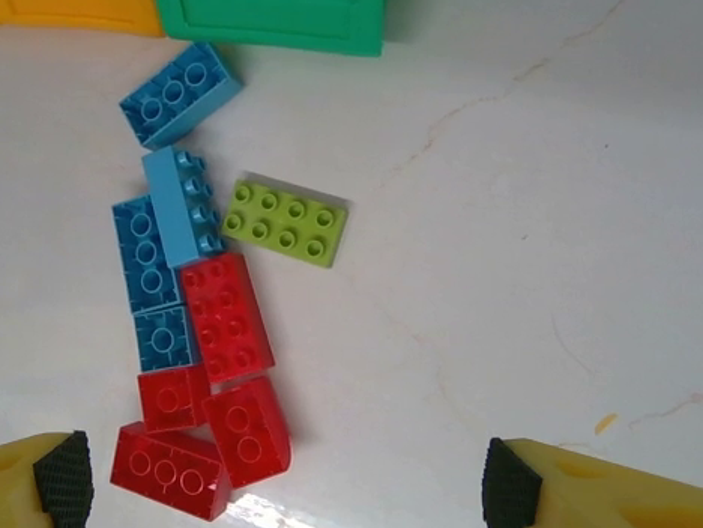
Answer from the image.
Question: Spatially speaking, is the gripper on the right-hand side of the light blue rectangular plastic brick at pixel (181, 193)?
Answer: yes

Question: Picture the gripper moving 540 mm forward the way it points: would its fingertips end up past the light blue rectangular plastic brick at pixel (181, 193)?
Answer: yes

